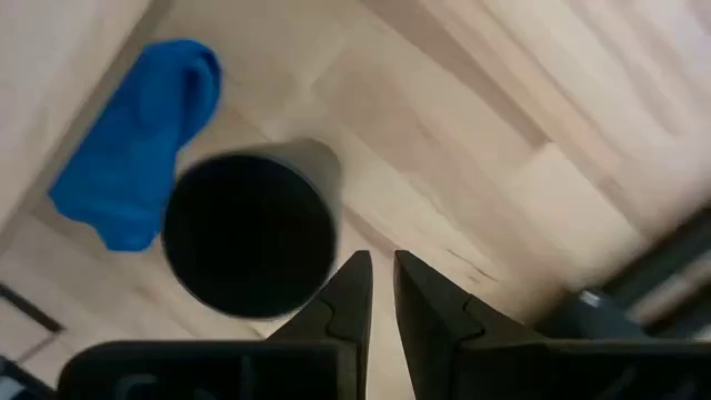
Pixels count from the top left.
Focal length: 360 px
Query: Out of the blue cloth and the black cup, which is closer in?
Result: black cup
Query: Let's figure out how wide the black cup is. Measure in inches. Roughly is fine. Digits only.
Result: 3
